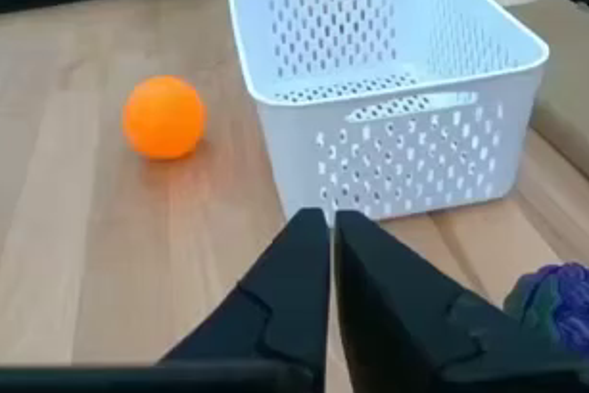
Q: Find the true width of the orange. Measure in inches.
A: 2.0 in
